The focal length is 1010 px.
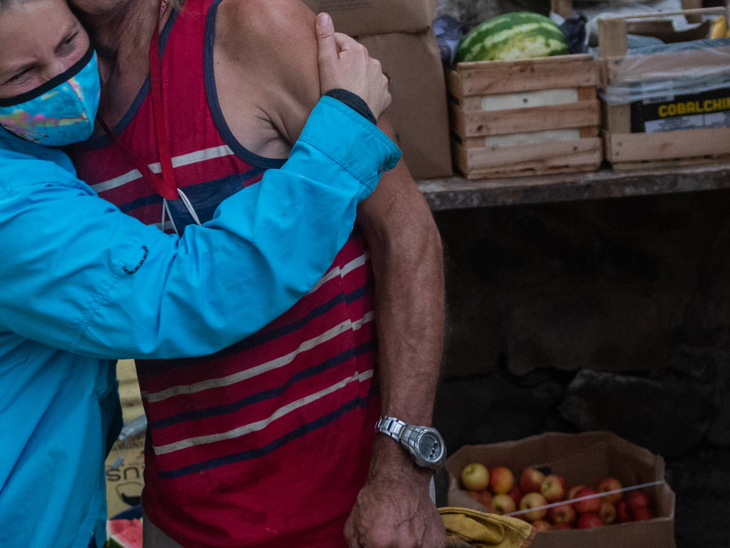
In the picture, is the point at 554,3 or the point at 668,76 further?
the point at 554,3

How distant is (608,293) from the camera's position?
14.0 ft

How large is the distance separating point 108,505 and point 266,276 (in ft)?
6.95

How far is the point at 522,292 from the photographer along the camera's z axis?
13.9ft

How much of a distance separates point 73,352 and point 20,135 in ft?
1.44

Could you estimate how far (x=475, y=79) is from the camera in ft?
10.2

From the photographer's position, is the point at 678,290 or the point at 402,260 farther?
the point at 678,290

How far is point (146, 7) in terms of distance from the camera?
2.13m

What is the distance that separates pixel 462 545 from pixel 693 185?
4.81ft

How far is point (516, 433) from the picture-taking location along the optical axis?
174 inches

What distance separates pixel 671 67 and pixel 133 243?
201 cm

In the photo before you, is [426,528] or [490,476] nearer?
[426,528]

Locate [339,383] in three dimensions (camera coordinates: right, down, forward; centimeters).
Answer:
(-5, 23, 214)

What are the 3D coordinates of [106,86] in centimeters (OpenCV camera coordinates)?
(-56, -40, 213)

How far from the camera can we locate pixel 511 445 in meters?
3.89

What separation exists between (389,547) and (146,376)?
2.01 feet

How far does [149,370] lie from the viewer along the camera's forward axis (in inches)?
84.6

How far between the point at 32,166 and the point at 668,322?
10.2 ft

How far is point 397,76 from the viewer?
3.13 meters

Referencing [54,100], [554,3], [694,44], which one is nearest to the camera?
[54,100]

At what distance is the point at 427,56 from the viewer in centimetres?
311

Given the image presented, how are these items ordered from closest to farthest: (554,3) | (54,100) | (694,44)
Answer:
(54,100) → (694,44) → (554,3)

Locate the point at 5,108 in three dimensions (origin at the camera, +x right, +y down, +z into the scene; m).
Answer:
(-0.69, -0.32, 1.90)
